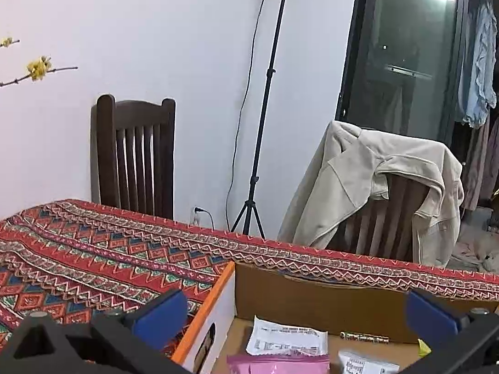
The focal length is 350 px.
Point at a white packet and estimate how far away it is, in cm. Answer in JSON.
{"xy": [270, 339], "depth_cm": 32.8}
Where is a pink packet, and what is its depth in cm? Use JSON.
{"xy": [270, 370], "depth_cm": 21.8}
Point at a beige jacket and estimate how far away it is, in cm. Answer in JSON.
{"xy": [352, 161], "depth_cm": 111.1}
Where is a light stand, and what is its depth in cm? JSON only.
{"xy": [250, 206], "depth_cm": 182.3}
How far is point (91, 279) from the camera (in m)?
0.378
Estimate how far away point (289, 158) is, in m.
1.807
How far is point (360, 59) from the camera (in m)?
1.795
